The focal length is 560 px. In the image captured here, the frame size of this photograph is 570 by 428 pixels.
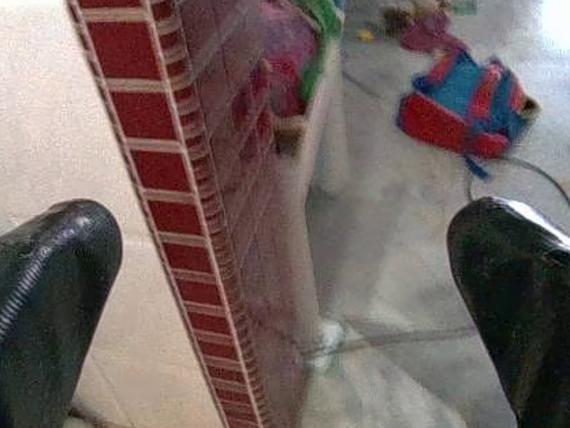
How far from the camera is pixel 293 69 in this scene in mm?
780

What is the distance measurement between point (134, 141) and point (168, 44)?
0.083 meters

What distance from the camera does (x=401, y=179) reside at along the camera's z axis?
3.891 ft

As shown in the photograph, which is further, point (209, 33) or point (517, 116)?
point (517, 116)

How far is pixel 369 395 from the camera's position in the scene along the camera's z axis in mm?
882

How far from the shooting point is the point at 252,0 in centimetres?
44.1

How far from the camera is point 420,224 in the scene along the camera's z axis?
3.583ft

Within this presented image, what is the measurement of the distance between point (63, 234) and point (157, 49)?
0.253 m

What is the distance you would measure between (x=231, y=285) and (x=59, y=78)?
0.217 metres

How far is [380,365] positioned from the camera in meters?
0.911

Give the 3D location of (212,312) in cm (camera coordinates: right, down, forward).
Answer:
(-6.6, 8.9, 50.4)

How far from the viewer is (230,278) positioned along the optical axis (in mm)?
470

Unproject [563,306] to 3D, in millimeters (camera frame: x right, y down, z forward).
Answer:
(35, 12, 73)

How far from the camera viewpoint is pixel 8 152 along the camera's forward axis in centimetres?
42.9

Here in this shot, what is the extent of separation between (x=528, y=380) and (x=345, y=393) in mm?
849

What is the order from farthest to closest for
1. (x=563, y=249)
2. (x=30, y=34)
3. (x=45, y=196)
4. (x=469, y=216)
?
(x=45, y=196) → (x=30, y=34) → (x=469, y=216) → (x=563, y=249)

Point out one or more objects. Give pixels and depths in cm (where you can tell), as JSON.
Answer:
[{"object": "floor", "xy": [425, 327]}, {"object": "pillar", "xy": [181, 136], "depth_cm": 35.5}, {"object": "cloth bag", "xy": [469, 104]}]

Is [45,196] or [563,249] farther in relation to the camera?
[45,196]
